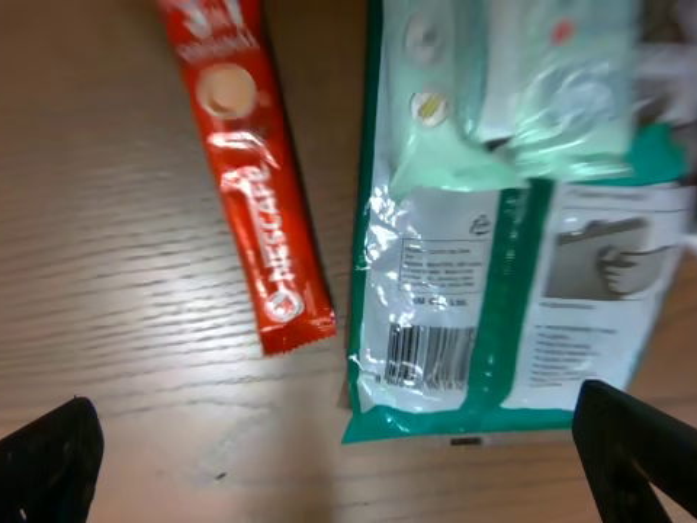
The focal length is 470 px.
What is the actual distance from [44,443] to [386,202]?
0.438 feet

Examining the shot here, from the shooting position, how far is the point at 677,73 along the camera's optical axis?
0.163 m

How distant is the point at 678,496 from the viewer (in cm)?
6.7

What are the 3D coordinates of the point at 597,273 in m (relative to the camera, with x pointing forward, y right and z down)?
(0.194, 0.100, 0.005)

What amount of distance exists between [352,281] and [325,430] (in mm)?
84

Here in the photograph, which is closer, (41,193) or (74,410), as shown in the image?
(74,410)

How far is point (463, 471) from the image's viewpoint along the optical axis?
257 mm

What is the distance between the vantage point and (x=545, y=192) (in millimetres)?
180

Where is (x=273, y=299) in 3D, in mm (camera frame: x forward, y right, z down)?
(188, -30, 15)

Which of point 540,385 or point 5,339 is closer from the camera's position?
point 5,339

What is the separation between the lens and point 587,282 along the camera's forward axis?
19.6cm

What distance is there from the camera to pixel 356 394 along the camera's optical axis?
21.0 cm

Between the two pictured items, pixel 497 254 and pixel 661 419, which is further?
pixel 497 254

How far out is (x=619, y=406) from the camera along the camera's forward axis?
0.082 metres

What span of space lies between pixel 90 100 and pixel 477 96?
0.426ft

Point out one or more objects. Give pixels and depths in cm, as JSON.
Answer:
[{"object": "green packet", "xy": [503, 276], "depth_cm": 19.4}]

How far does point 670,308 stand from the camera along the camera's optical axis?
232 mm

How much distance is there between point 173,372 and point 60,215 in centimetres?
8.1
